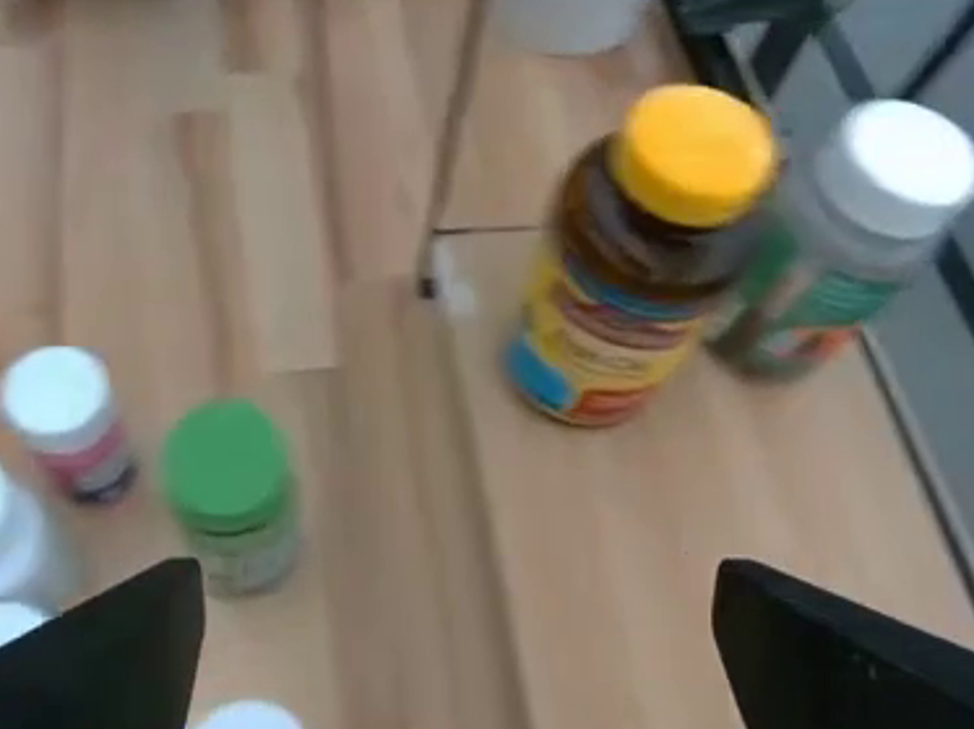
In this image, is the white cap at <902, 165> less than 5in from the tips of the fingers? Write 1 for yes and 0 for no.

0

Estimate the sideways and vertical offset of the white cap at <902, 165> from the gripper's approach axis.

6.6in right, then 1.7in up

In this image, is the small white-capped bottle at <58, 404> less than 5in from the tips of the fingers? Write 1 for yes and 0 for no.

0

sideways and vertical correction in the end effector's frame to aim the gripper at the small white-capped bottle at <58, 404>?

5.3in left, then 1.6in down

